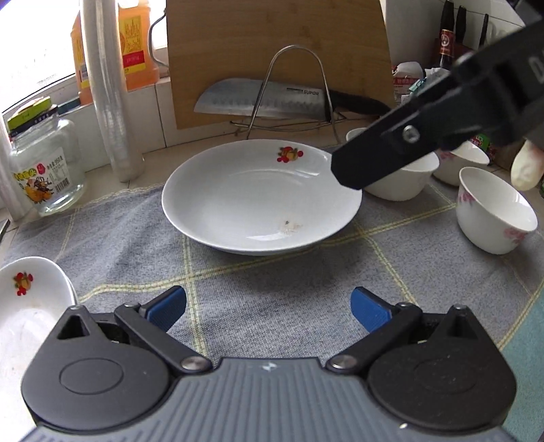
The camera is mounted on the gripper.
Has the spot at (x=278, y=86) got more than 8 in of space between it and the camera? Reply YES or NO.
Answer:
YES
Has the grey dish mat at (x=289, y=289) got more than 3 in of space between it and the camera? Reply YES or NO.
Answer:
YES
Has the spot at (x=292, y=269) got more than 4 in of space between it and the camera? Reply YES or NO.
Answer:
YES
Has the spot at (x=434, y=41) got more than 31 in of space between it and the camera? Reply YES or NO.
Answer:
NO
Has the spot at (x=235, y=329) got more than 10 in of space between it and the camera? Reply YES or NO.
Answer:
NO
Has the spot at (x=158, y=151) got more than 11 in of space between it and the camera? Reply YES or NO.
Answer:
YES
